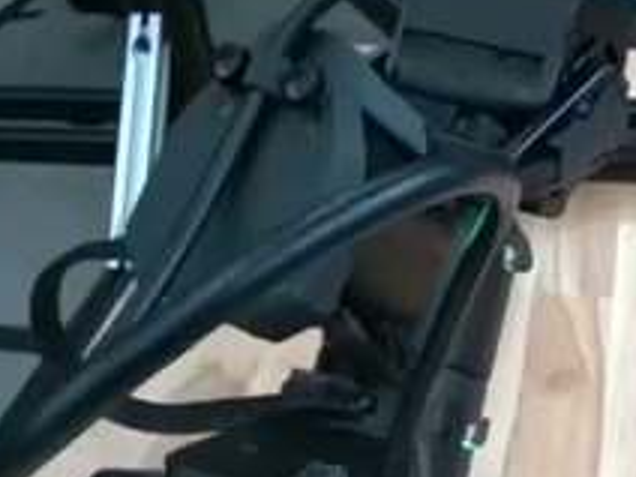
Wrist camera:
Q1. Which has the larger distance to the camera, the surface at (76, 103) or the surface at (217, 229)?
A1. The surface at (76, 103).

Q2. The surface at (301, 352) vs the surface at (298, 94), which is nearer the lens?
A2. The surface at (298, 94).

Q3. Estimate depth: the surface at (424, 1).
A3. 29.9 cm.

